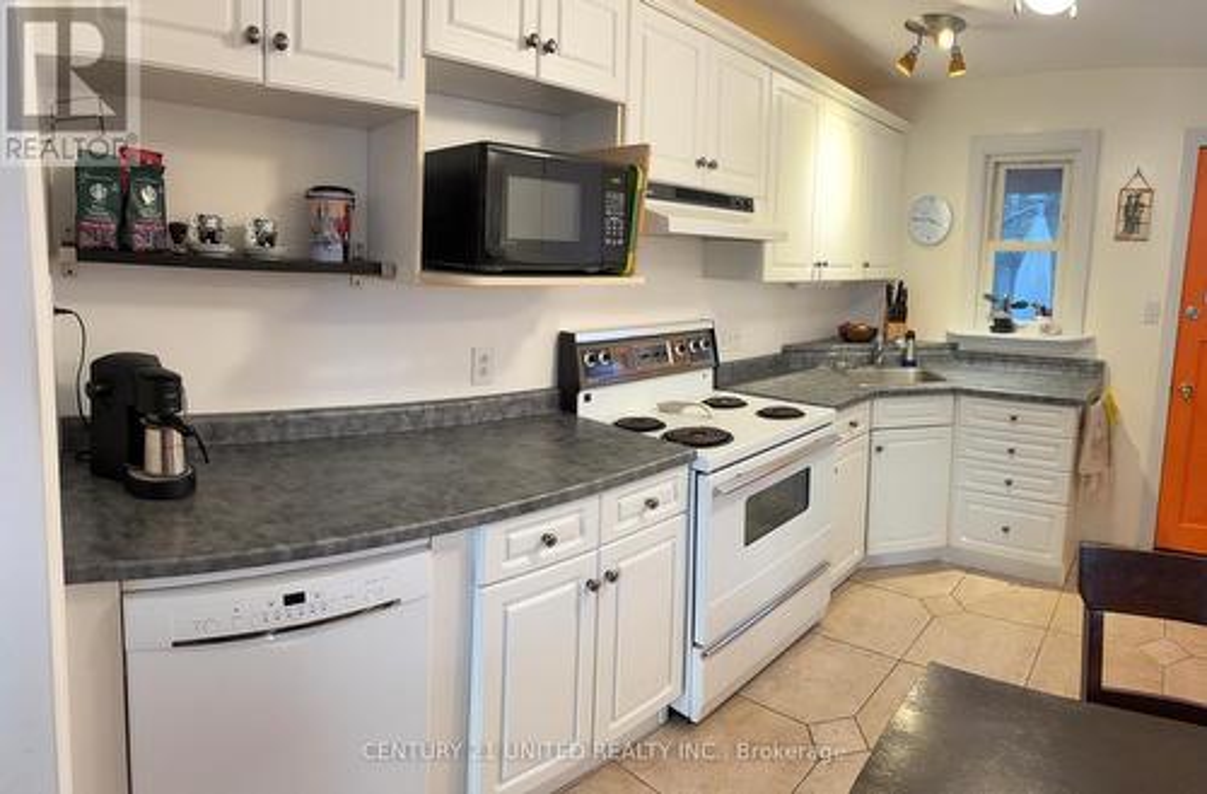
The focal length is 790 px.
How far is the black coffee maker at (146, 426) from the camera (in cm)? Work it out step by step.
Edge pixels: (144, 353), (144, 498)
Real span ≈ 28.9 cm
Apparent span = 498 - 353 = 145 px
Distance = focal length * real span / apparent span = 790 * 28.9 / 145 = 157.5 cm
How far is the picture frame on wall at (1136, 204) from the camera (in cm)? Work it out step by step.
Edge pixels: (1138, 167), (1131, 241)
Real span ≈ 37.2 cm
Apparent span = sqrt((1138 - 1131)^2 + (241 - 167)^2) = 74 px
Distance = focal length * real span / apparent span = 790 * 37.2 / 74 = 397.1 cm
